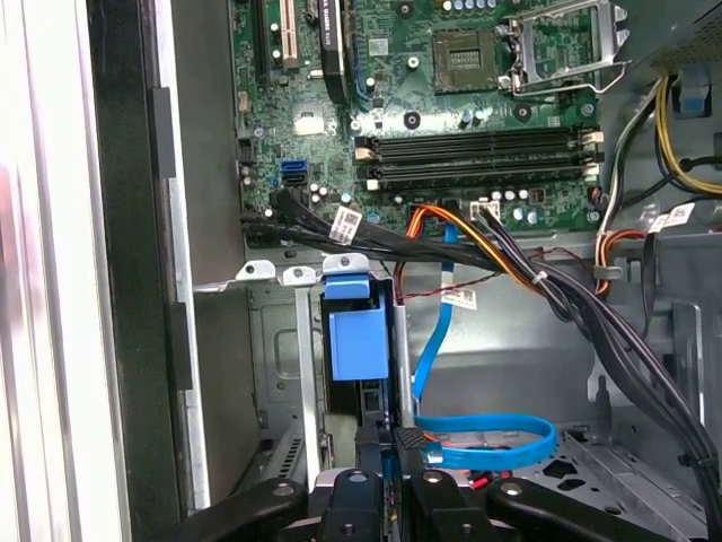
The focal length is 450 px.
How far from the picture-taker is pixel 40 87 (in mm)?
333

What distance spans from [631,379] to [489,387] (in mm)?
133

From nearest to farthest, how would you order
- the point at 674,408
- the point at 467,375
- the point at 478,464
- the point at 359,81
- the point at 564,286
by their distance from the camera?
the point at 478,464 < the point at 674,408 < the point at 564,286 < the point at 359,81 < the point at 467,375

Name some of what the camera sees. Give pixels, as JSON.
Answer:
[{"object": "blue data cable", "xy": [487, 460]}]

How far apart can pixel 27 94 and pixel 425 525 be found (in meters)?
0.40

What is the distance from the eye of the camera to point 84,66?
331mm

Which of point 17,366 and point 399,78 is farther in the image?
point 17,366

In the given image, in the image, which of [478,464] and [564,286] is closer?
[478,464]

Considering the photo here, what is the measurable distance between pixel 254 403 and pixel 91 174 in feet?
0.69

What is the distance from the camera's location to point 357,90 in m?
0.29

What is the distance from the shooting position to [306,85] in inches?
12.09

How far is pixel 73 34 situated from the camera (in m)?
0.33

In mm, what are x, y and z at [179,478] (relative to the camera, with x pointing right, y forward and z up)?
(-64, 158, -72)

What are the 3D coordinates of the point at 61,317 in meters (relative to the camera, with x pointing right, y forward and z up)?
(-0.226, 0.337, -0.032)

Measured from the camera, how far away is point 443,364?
1.077 ft

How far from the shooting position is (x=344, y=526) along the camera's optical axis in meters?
0.09

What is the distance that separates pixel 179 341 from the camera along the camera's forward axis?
16.0 cm

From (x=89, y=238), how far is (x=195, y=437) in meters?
0.24
